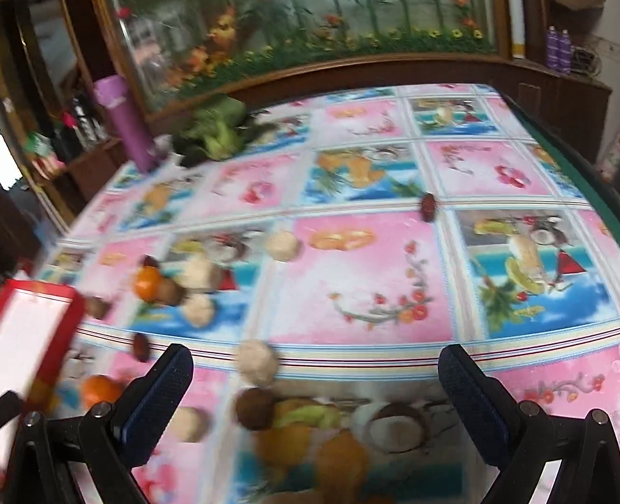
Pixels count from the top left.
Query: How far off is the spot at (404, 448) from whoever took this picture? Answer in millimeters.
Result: 121 millimeters
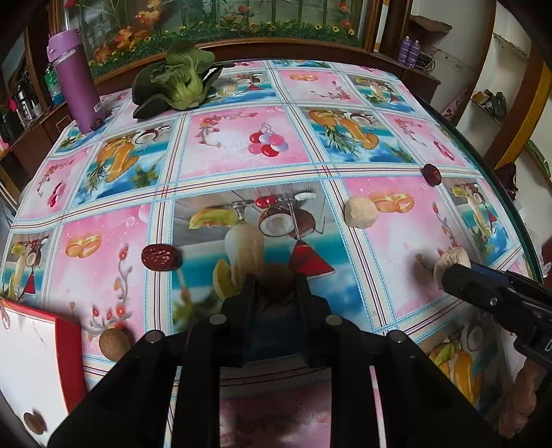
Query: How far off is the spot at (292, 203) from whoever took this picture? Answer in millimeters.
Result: 165 millimeters
